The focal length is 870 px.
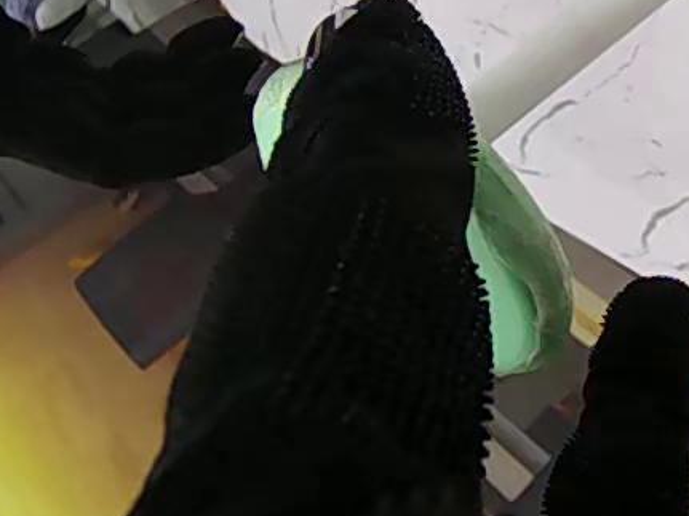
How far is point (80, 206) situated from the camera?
111.9cm

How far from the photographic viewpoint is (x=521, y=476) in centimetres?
69.5

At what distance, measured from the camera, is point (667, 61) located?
11.43 inches

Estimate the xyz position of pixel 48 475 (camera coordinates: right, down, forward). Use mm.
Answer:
(-256, 195, 910)

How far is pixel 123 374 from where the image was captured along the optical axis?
3.063ft

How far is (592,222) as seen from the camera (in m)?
0.462

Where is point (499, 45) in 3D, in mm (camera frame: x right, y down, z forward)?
(72, -99, 397)

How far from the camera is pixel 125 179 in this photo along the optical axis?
0.309 metres

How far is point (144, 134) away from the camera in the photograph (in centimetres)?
30.7

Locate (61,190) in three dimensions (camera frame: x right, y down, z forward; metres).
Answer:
(-0.322, -0.084, 1.154)

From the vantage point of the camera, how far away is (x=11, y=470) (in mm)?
933

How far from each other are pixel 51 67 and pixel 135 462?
61.5cm

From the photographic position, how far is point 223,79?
0.321 meters
